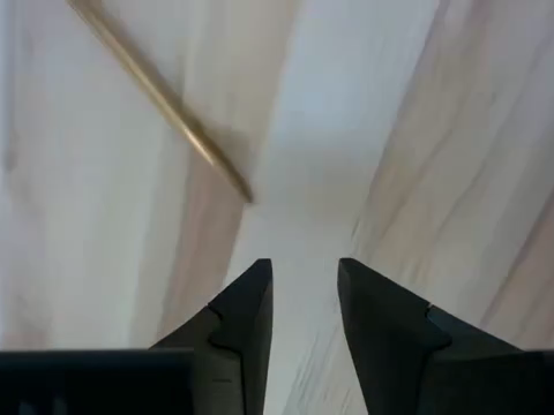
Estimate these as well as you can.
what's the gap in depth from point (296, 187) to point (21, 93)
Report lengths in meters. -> 0.03
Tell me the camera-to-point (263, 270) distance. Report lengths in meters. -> 0.10
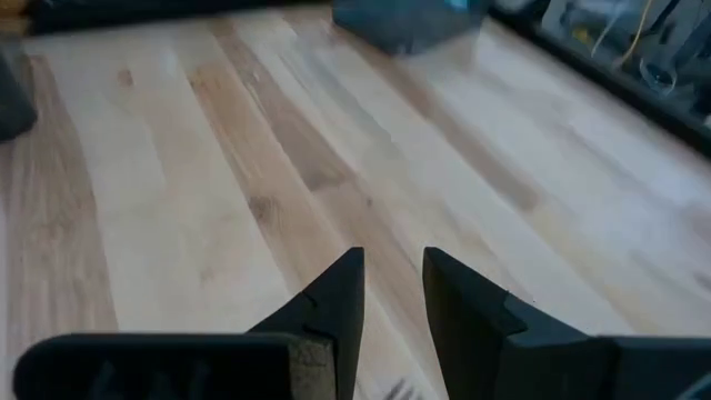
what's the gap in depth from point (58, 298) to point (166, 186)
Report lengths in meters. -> 0.06
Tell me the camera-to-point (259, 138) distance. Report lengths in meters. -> 0.30
